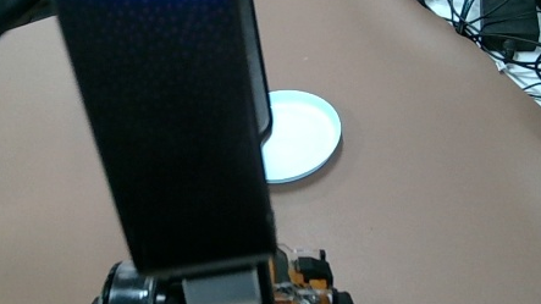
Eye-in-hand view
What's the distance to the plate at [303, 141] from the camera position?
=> Approximately 27.7 inches
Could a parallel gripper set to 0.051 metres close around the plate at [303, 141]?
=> No
